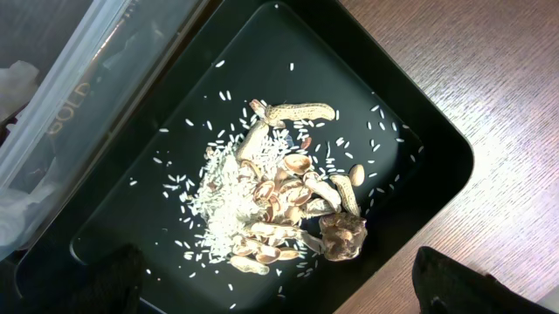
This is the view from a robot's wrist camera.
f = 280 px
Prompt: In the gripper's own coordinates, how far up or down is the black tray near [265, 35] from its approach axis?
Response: 6.6 centimeters up

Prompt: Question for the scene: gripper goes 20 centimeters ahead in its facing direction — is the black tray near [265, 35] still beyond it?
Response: Nope

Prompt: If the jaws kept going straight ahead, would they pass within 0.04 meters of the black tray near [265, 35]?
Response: Nope

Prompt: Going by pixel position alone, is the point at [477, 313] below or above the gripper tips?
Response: Below

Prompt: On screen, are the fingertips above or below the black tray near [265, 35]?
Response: Below

